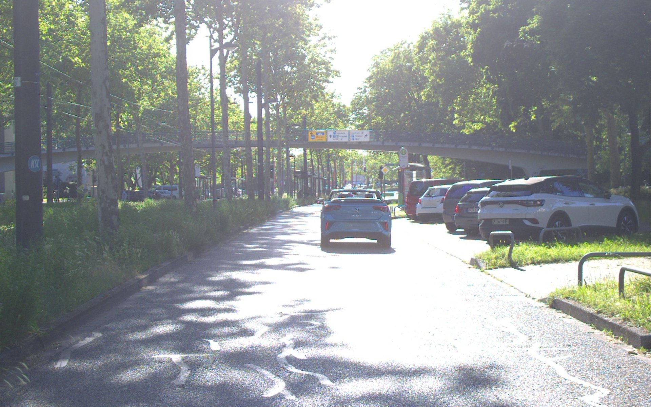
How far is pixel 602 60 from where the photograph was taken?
106 ft

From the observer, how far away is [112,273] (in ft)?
52.9

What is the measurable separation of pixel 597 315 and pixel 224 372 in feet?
16.7

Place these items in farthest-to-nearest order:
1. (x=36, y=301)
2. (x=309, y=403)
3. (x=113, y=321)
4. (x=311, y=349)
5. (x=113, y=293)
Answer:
1. (x=113, y=293)
2. (x=113, y=321)
3. (x=311, y=349)
4. (x=36, y=301)
5. (x=309, y=403)

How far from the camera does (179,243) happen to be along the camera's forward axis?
21.3 meters

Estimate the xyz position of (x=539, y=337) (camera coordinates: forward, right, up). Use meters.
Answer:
(11.78, 2.20, -1.39)

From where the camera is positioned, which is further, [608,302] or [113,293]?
[113,293]

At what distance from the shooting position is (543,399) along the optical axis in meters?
8.38

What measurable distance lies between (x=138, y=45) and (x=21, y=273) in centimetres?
5898

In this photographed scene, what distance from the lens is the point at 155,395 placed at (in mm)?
8439

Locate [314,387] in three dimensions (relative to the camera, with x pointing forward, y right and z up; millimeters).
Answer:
(8846, -64, -1422)

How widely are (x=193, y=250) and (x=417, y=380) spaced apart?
45.9 ft

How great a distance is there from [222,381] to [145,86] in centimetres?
6359

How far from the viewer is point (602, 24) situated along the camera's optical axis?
31.7m

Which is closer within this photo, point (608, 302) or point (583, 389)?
point (583, 389)

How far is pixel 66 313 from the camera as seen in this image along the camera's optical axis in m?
12.0

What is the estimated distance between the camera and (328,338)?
11593 mm

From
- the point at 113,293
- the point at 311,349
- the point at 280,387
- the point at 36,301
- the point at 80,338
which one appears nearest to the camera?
the point at 280,387

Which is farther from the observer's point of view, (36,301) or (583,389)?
(36,301)

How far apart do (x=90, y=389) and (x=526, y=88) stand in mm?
41206

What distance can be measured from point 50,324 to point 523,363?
14.8 feet

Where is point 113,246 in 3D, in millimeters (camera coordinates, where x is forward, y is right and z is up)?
(19167, -3466, -772)

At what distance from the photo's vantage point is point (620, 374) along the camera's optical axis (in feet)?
31.3
